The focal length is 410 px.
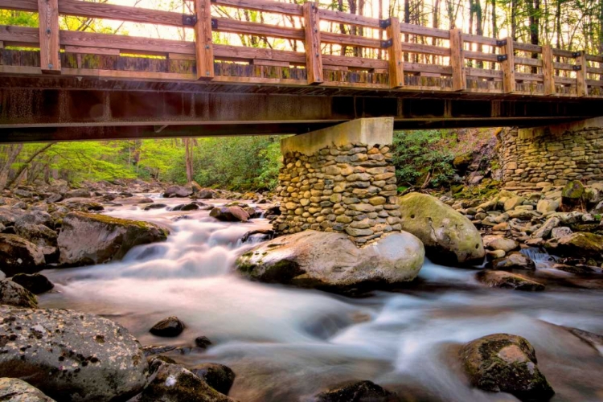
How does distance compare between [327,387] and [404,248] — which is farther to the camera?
[404,248]

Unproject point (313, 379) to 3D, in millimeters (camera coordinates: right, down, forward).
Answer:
(132, 1883, 4312)

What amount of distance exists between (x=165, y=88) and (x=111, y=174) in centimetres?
1582

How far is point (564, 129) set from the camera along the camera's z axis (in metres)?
14.3

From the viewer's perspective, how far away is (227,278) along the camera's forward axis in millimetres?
8180

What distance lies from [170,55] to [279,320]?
4.09 metres

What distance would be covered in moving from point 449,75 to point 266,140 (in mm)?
17868

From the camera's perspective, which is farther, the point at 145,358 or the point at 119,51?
the point at 119,51

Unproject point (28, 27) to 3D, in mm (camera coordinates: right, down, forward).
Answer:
(-3232, -2051, 4828)

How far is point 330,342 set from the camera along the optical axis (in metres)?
5.55

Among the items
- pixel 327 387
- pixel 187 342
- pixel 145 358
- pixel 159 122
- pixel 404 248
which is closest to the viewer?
pixel 145 358

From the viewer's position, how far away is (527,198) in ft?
45.2

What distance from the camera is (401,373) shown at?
4.67 m

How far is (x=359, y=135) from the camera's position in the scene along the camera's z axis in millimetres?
7684

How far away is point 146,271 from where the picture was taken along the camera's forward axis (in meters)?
8.34

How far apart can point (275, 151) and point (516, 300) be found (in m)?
15.1

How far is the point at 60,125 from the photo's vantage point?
19.2 ft

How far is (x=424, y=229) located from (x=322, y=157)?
2.81 metres

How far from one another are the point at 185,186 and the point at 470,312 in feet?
68.4

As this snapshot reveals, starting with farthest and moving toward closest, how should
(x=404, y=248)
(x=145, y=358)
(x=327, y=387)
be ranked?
(x=404, y=248) > (x=327, y=387) > (x=145, y=358)

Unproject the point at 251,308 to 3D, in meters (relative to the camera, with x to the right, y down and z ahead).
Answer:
(-0.80, 1.72, 6.53)

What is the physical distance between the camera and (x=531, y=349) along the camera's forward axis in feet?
14.1
